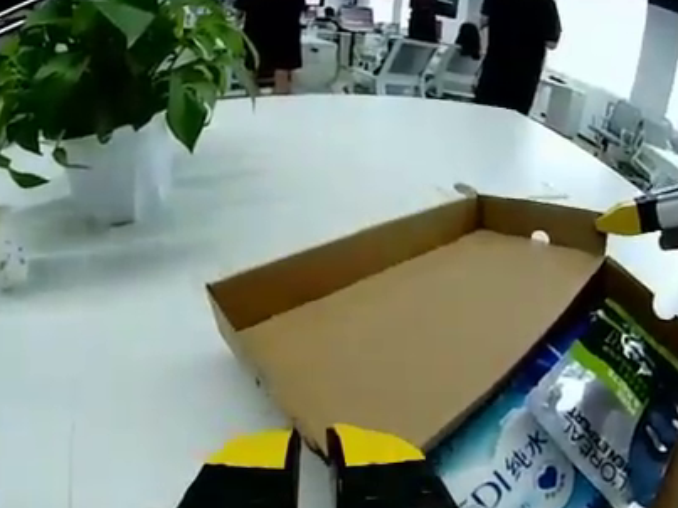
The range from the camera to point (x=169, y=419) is two hundred eight millimetres.
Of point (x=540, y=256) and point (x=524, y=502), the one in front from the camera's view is point (x=524, y=502).
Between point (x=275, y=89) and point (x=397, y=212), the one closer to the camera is point (x=397, y=212).
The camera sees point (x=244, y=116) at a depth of seven hundred thirty-five millimetres.
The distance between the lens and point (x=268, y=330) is two hundred twenty-six millimetres.
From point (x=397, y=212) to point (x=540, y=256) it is two hundred two millimetres.
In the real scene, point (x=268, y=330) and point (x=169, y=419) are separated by ninety-eight millimetres, point to point.
